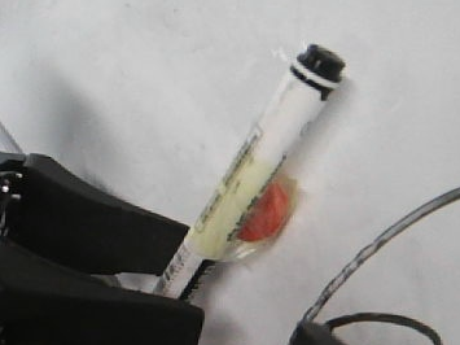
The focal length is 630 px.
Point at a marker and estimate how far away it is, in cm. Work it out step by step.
Pixel: (248, 209)
Edge pixels: (212, 265), (339, 59)
Size in the image = √((339 − 212)² + (265 − 59)²) = 242 px
Actual size ≈ 8.5 cm
Distance from the camera = focal length × actual size ÷ size in the image = 630 × 8.5 ÷ 242 = 22.1 cm
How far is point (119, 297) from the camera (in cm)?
19.5
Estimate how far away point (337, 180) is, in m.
0.218
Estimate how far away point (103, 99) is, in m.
0.313
